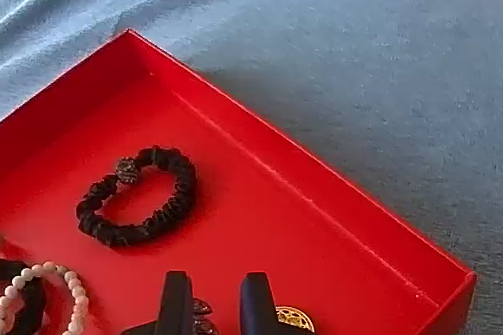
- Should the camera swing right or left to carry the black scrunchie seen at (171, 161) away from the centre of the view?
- Right.
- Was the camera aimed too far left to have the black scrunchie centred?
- No.
